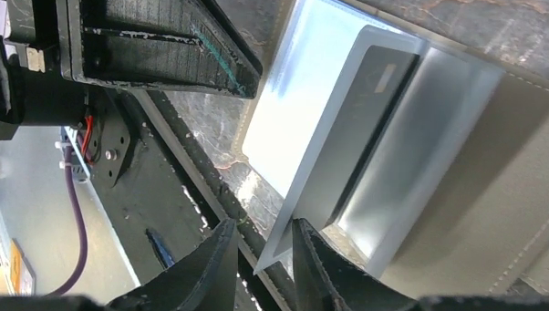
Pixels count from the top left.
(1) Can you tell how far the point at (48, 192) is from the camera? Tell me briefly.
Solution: About 0.499 m from the camera.
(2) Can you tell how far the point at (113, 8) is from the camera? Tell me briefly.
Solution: About 0.171 m from the camera.
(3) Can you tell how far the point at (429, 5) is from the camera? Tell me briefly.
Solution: About 0.162 m from the camera.
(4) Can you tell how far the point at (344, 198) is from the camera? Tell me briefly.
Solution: About 0.180 m from the camera.
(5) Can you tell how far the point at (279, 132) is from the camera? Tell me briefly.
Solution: About 0.212 m from the camera.
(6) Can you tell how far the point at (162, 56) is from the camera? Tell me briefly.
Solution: About 0.183 m from the camera.
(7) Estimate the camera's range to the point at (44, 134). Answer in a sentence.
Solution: I'd estimate 0.498 m.
